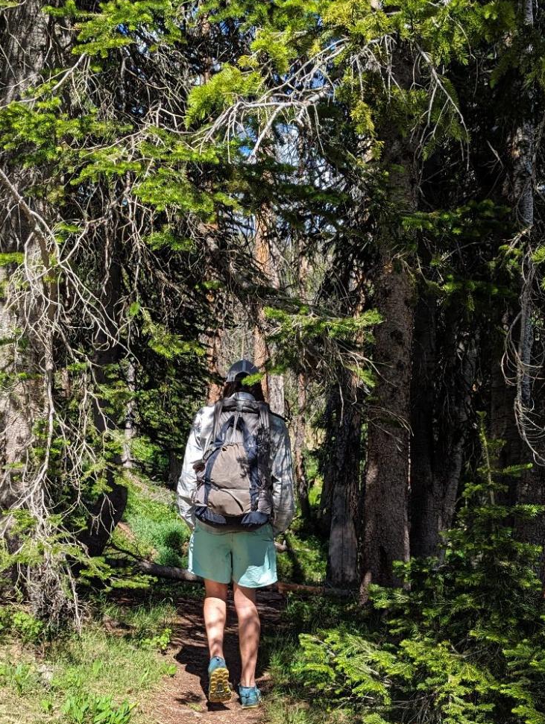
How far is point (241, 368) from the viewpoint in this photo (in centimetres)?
652

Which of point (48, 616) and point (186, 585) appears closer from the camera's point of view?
point (48, 616)

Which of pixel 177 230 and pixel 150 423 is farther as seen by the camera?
pixel 150 423

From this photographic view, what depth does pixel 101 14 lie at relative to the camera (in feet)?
20.4

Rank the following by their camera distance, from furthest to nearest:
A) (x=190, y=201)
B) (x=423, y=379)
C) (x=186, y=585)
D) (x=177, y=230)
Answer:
(x=186, y=585)
(x=423, y=379)
(x=177, y=230)
(x=190, y=201)

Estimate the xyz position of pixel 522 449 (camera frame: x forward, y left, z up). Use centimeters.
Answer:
(884, -241, -87)

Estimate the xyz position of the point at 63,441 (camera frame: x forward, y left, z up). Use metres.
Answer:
(6.61, 1.56, -0.59)

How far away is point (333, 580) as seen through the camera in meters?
13.3

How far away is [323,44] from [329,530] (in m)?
10.3

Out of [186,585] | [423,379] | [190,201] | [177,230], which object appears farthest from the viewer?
[186,585]

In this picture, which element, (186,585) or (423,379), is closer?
(423,379)

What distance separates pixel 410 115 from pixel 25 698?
4.72m

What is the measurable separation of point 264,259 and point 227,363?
1758 mm

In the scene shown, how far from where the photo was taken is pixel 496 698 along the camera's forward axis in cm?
466

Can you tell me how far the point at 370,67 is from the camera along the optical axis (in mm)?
5700

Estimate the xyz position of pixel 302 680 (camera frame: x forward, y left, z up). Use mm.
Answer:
(6638, -230, -2424)

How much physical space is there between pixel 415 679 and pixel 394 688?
0.95ft

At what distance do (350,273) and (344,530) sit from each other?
6485 millimetres

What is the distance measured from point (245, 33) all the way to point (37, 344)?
3058 millimetres

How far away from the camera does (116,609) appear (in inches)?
331

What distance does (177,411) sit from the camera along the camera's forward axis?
9.51 m

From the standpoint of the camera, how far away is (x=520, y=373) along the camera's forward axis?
5.90 meters

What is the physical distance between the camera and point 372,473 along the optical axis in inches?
278
